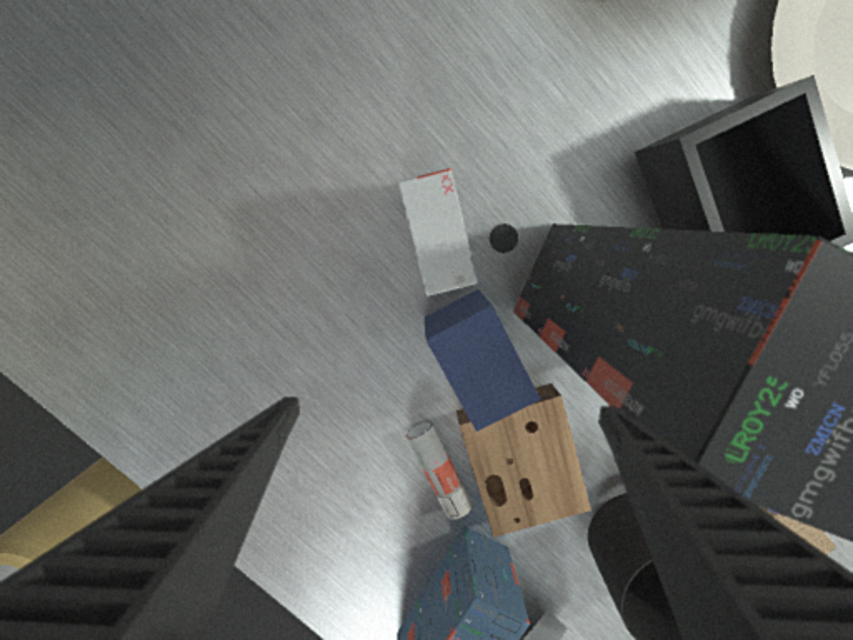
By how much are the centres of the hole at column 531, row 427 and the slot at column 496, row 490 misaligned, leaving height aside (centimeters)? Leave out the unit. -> 5.2
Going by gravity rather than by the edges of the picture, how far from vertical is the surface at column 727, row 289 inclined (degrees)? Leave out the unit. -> 0
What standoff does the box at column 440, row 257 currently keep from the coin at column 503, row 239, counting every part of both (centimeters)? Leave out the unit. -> 2.2
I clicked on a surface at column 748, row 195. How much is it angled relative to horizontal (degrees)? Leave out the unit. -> 0
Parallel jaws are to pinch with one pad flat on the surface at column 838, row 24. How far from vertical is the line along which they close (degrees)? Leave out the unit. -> 0
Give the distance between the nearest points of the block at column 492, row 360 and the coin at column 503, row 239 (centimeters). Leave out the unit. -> 2.8
